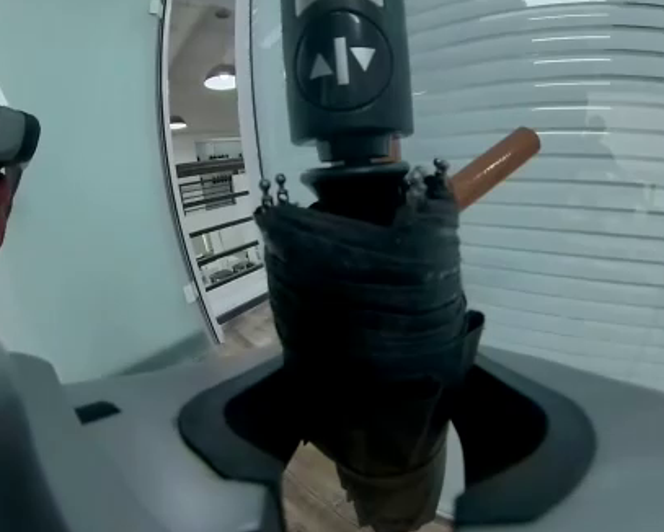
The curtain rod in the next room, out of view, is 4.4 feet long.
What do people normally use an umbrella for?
It is used to keep rain or sun off a person.
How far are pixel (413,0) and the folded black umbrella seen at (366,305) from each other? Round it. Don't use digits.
twenty-nine centimetres
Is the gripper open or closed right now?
Open, around an object
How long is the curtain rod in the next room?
4.4 feet
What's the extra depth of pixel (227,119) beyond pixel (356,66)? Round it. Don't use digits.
three hundred sixty-six centimetres
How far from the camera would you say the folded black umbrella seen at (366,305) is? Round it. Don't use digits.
seven centimetres
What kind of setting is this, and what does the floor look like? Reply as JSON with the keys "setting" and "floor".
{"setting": "indoors", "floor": "wood-look"}
